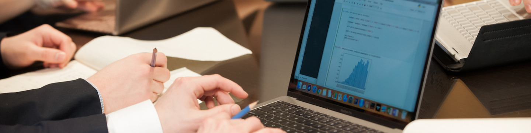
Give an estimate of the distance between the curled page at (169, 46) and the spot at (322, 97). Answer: 32.5 centimeters.
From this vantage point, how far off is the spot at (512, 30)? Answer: 59.6 centimeters.
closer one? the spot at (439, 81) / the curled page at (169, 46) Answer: The spot at (439, 81).
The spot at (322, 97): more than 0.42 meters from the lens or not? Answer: Yes.
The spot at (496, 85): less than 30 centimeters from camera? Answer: No.
